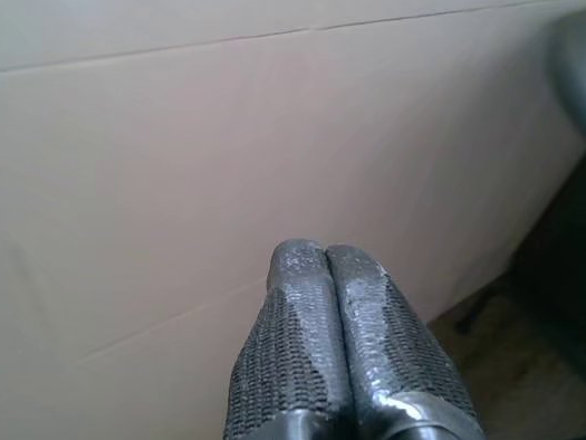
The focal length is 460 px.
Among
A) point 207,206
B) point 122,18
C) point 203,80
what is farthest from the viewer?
point 207,206

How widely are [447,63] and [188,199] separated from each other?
258 millimetres

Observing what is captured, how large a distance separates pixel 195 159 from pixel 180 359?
23.9 cm

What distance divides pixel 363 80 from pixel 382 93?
0.030m

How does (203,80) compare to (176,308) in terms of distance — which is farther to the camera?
(176,308)

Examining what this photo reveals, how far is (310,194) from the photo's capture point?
41.3 centimetres

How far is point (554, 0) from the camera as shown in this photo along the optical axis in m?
0.432

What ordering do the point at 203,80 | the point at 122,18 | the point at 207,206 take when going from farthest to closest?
1. the point at 207,206
2. the point at 203,80
3. the point at 122,18

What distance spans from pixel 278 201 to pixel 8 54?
0.752 feet

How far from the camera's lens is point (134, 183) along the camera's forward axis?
29.6 cm

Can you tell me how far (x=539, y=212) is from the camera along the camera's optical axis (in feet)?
2.961

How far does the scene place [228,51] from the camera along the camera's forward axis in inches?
10.72

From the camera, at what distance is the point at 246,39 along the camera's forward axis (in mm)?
274

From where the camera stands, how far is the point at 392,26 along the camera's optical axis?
33.8 centimetres

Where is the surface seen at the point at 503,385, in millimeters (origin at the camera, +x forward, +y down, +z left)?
(922, 337, -429)

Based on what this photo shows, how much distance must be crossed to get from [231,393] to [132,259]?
297 millimetres

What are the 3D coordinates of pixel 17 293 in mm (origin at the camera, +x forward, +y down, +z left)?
(297, 48, 180)

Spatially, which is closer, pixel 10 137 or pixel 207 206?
pixel 10 137

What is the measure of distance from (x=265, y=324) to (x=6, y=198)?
24.3cm

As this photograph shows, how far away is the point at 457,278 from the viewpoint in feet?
2.833

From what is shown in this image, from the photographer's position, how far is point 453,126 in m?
0.479

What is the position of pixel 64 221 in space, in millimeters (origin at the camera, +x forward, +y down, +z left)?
(284, 1, 143)
